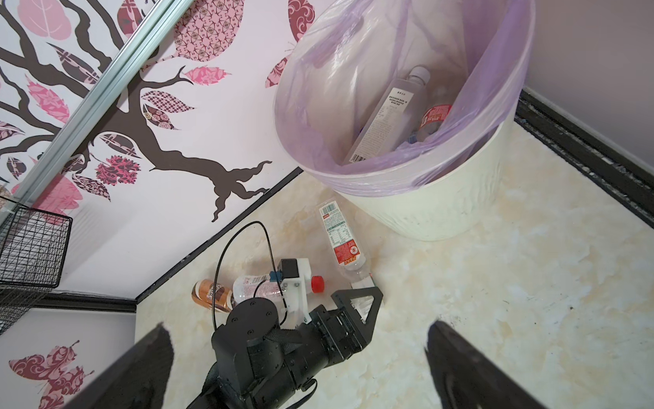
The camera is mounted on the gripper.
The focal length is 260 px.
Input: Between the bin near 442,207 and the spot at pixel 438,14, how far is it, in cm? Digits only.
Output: 22.5
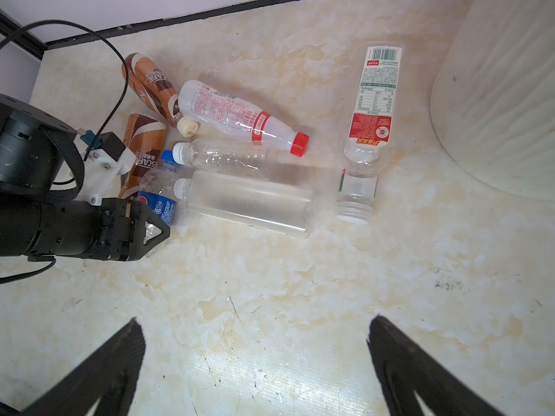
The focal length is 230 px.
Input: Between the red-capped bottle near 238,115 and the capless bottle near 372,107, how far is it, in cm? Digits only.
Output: 16.9
